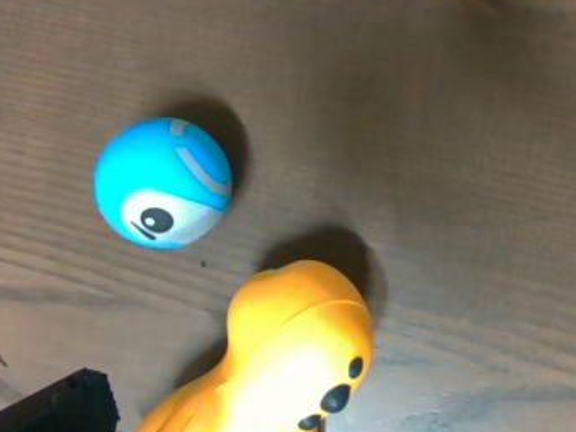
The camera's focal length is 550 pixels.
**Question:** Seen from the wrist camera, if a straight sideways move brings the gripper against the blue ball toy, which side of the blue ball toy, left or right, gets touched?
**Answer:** right

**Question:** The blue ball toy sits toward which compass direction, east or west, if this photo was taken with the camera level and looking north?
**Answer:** west

